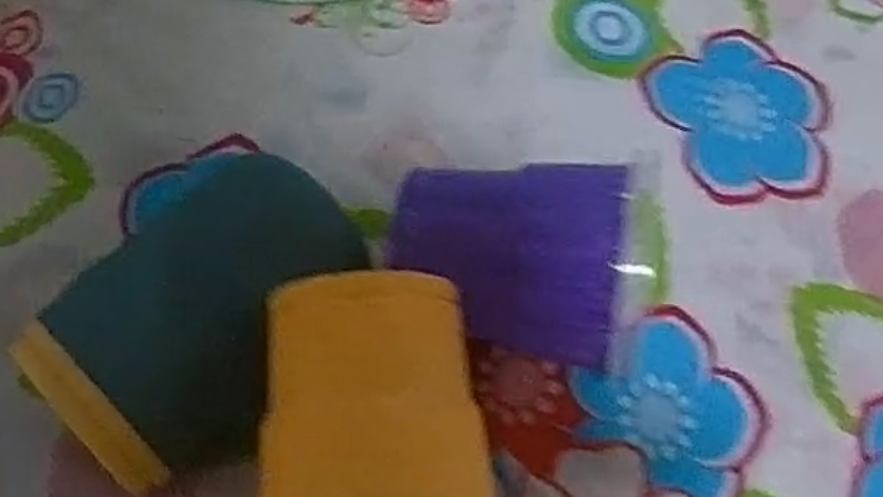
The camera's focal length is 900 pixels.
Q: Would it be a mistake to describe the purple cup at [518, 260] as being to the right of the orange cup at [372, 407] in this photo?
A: no
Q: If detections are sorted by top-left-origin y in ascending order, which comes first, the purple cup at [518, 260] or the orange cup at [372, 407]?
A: the purple cup
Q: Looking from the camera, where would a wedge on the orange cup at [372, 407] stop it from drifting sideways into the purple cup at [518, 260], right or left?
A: right
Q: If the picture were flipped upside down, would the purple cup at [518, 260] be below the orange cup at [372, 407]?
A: yes
